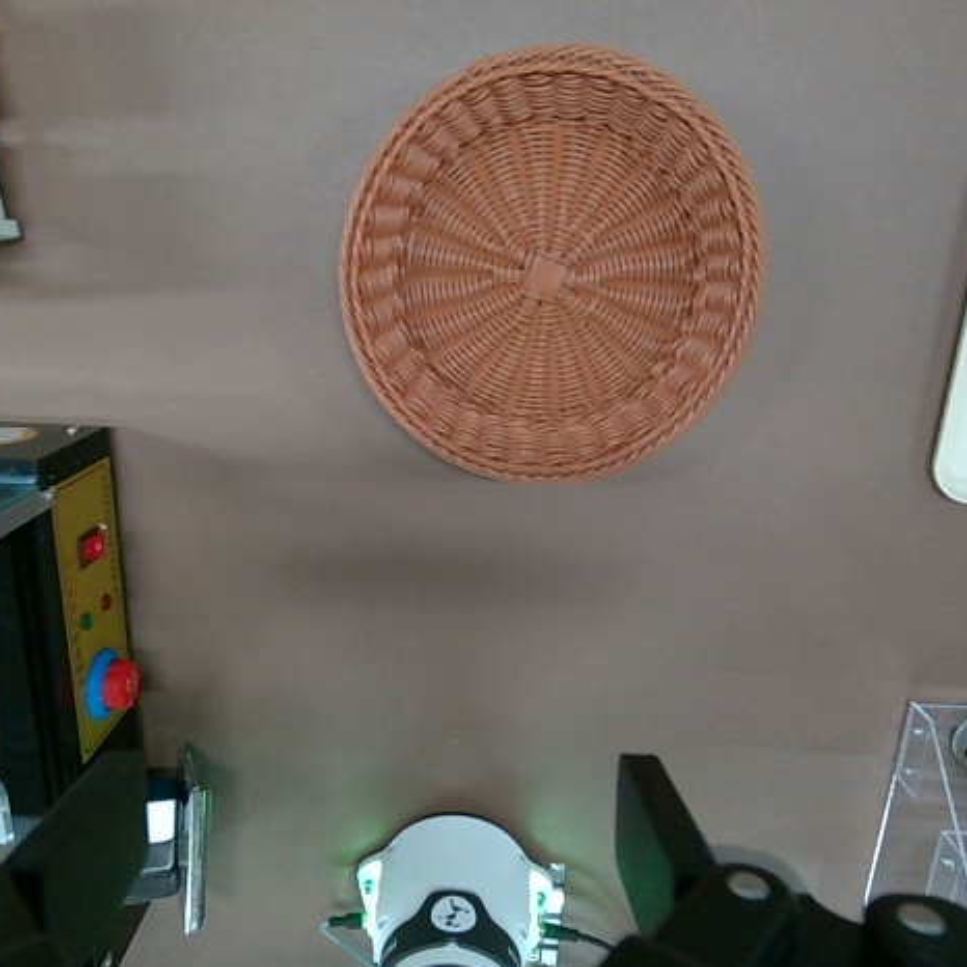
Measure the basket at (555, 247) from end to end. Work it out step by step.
Physical span: about 28.9 cm
Edges: (551, 48), (551, 480)
Span in the image = 480 - 48 = 432 px
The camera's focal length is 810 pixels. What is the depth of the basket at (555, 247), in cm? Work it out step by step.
Depth = focal length * physical span / span in the image = 810 * 28.9 / 432 = 54.2 cm
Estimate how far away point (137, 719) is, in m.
0.75
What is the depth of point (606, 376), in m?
0.62
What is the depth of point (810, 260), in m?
0.60
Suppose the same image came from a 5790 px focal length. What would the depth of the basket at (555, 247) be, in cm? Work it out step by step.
Depth = focal length * physical span / span in the image = 5790 * 28.9 / 432 = 387.3 cm
